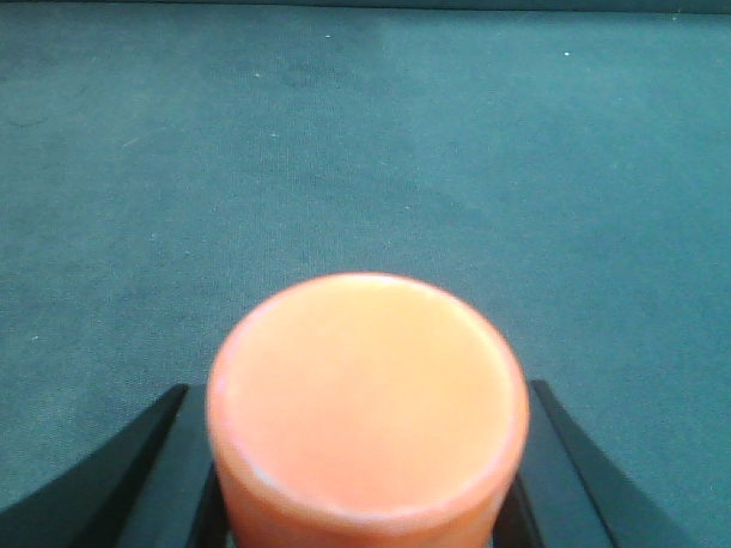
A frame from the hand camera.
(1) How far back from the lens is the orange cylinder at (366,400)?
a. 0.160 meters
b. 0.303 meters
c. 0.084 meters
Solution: c. 0.084 meters
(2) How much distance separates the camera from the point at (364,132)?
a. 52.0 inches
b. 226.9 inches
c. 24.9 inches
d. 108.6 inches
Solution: c. 24.9 inches
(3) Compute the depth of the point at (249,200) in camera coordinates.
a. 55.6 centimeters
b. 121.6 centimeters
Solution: a. 55.6 centimeters
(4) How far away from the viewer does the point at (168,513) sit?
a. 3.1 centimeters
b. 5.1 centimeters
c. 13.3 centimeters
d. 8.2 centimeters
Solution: d. 8.2 centimeters
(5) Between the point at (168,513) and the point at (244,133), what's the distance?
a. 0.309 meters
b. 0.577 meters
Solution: b. 0.577 meters
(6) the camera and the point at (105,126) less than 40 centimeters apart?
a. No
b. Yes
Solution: a. No
